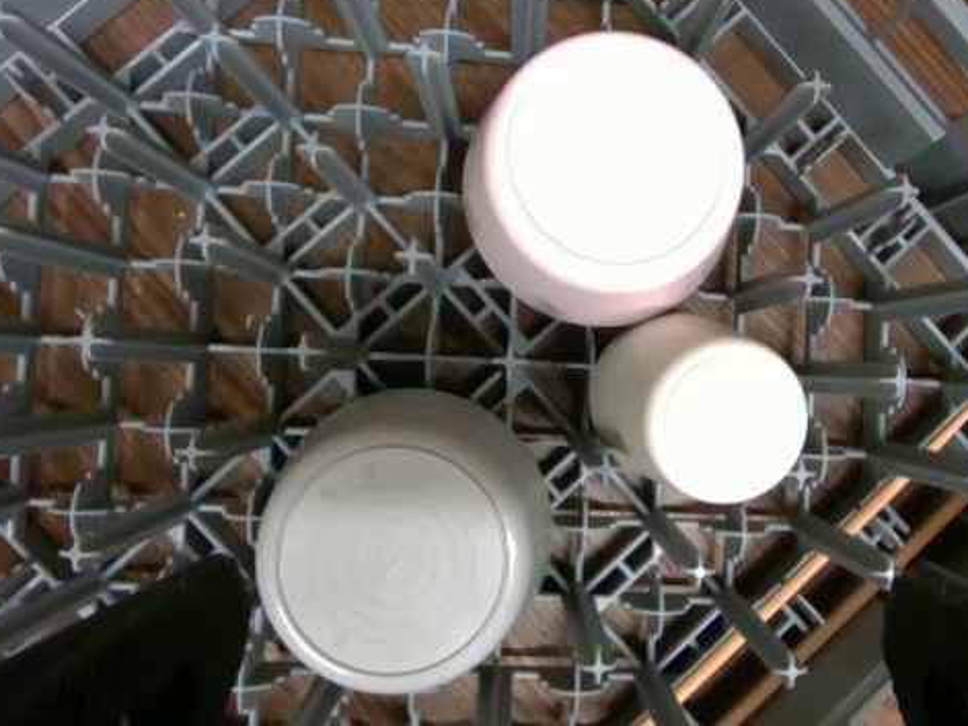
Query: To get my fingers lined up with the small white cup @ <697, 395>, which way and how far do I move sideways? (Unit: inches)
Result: 1.7 inches to the right.
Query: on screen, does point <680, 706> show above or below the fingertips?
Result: Below.
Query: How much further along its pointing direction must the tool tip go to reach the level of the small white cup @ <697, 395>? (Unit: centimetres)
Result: 12.4 centimetres.
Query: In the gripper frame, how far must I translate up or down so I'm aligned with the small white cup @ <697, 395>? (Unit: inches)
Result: 1.5 inches down.
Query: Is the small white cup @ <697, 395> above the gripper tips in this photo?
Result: Yes.
